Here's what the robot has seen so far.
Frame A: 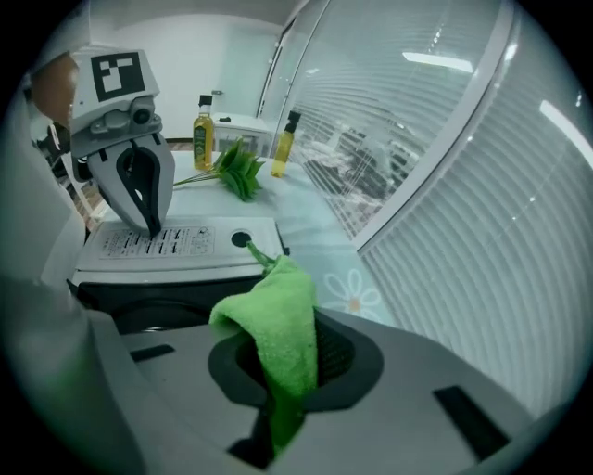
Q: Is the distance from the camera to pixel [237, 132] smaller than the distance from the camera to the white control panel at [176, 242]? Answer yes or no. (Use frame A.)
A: no
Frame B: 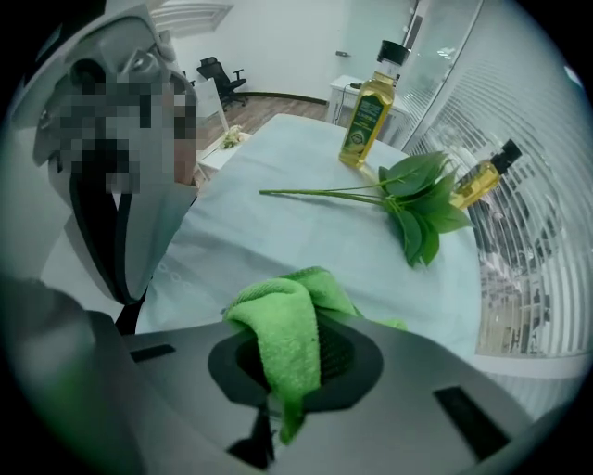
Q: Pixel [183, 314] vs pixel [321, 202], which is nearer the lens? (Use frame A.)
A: Pixel [183, 314] is closer to the camera.
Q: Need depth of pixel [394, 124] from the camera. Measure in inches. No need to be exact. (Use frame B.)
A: Roughly 31 in from the viewpoint.
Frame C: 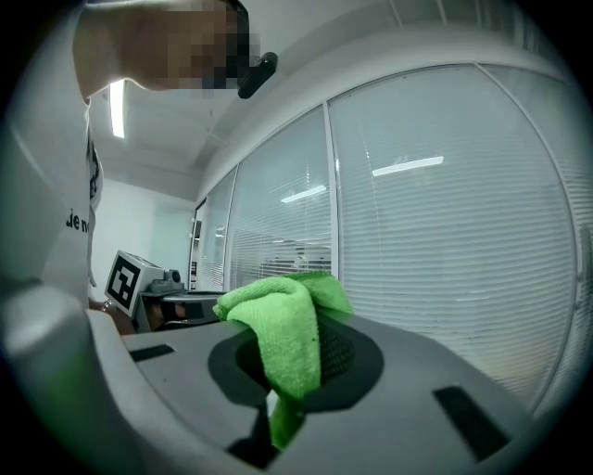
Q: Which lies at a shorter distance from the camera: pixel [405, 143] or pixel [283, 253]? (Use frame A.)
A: Pixel [283, 253] is closest.
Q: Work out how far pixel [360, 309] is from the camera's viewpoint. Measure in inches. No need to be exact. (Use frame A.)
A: It's 10 in away.
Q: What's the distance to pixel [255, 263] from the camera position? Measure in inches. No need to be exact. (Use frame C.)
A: Estimated at 37 in.
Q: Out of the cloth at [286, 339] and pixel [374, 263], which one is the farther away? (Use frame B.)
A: I'd go with pixel [374, 263].
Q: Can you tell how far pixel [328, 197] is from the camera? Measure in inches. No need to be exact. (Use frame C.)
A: Around 25 in.
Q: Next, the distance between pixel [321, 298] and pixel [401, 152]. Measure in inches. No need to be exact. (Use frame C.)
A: About 26 in, straight-line.
